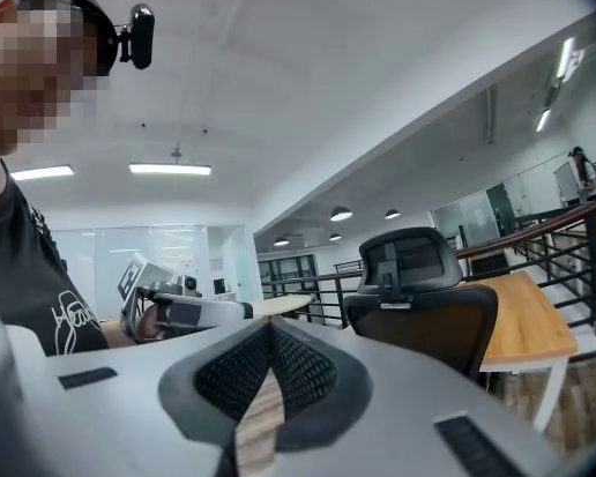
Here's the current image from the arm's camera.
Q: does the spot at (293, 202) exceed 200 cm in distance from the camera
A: yes
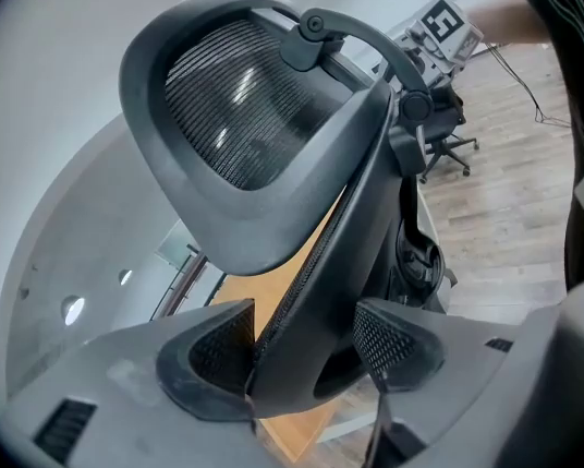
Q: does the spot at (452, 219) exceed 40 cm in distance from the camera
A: yes
